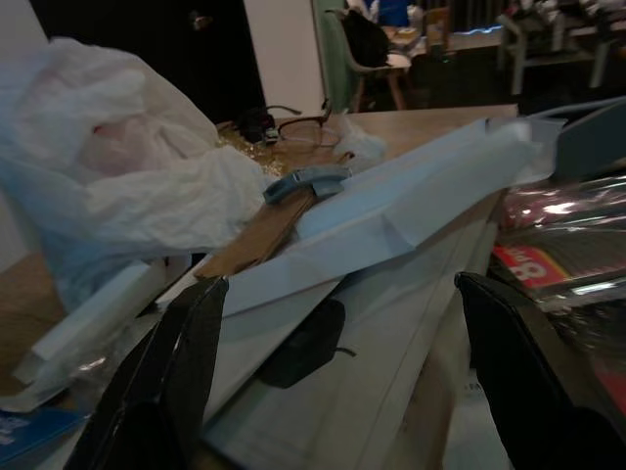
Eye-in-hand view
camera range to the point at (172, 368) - 7 centimetres
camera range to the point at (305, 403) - 16 centimetres
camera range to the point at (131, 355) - 8 centimetres
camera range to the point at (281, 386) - 17 centimetres
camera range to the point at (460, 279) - 10 centimetres
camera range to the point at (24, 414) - 21 centimetres
